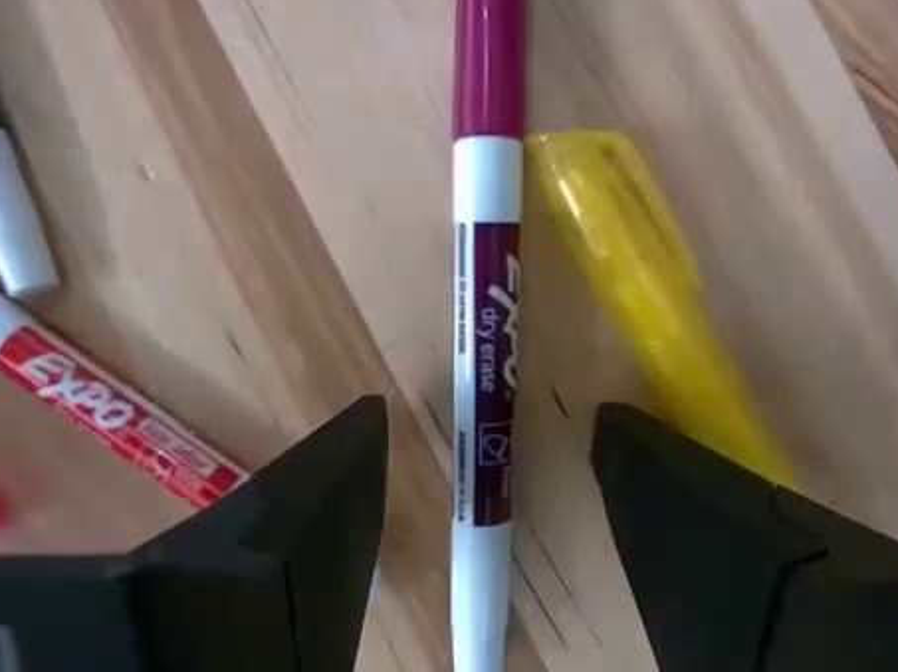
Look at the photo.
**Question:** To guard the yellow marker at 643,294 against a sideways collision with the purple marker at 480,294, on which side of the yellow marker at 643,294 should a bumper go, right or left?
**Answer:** left

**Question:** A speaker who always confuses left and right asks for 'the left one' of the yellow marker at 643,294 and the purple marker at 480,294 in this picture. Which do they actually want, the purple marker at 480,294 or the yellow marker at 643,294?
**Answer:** the yellow marker

